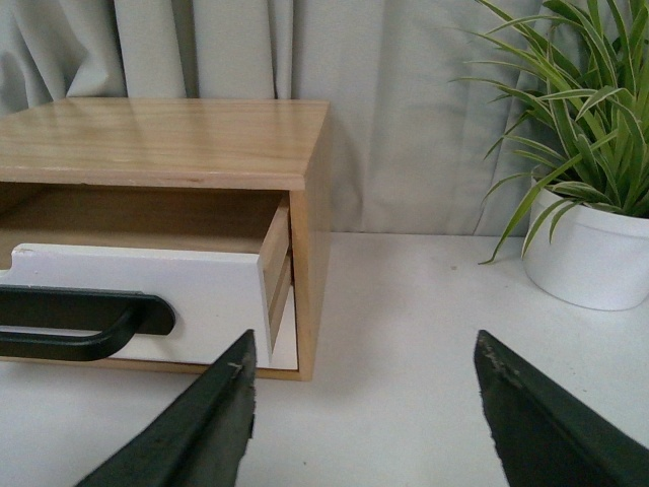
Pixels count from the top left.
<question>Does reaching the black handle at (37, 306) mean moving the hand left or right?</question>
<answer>left</answer>
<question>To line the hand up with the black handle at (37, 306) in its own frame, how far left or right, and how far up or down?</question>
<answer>left by 6.8 in, down by 2.9 in</answer>
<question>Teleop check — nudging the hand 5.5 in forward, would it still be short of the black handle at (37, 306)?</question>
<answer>no</answer>
